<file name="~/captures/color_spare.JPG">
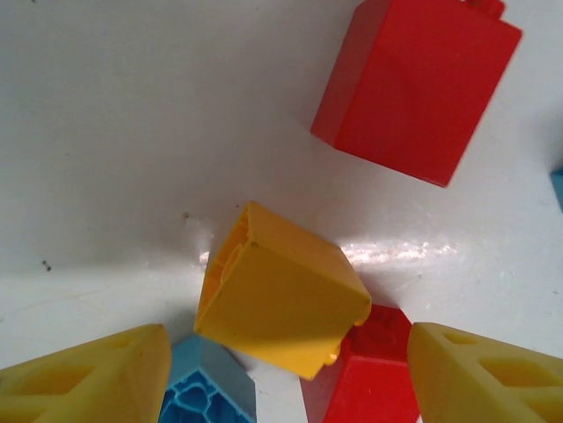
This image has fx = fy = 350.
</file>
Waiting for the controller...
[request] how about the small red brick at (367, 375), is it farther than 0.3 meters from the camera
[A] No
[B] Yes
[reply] A
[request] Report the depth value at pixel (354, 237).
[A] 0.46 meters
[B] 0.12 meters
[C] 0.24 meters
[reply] B
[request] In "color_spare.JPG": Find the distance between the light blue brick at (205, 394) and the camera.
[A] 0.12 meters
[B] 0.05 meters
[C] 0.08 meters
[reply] A
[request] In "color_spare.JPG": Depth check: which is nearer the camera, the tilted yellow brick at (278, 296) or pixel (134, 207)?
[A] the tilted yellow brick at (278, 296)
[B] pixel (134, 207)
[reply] A
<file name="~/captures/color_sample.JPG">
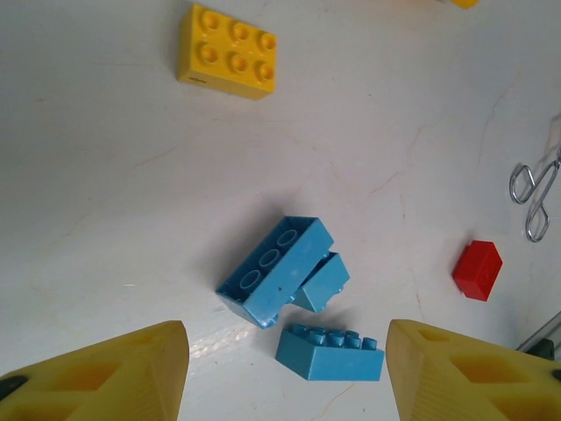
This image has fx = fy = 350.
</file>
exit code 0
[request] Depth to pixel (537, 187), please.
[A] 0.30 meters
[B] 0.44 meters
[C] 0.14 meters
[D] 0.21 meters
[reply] B
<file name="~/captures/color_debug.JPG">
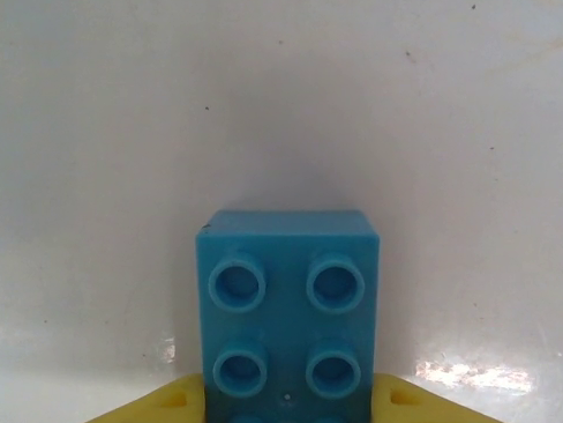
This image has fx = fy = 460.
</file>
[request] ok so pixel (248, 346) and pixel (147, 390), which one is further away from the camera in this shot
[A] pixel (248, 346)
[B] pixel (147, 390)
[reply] B
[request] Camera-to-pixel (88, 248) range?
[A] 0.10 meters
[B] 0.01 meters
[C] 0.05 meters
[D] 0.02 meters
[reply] A
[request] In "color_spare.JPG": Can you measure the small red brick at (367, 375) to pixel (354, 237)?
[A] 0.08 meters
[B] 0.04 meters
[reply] B
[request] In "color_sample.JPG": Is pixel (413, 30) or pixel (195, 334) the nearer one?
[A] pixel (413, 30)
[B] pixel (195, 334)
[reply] B
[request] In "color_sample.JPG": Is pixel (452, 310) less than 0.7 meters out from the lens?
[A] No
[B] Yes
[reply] B
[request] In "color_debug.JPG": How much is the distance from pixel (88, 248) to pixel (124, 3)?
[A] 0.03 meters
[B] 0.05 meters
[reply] B
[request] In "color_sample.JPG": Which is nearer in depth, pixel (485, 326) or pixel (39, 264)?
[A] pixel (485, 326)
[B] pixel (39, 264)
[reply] B
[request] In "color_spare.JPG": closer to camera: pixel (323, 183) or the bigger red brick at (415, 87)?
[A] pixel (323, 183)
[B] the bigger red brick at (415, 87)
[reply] B
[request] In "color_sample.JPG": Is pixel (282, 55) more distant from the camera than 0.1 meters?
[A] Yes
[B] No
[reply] A
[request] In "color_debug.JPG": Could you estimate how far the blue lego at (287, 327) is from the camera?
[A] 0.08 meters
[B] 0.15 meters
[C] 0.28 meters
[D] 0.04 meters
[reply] A
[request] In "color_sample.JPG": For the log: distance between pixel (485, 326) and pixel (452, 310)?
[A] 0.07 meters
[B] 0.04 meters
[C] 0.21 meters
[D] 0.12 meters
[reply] A
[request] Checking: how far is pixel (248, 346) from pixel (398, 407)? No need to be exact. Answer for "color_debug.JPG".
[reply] 0.03 meters.
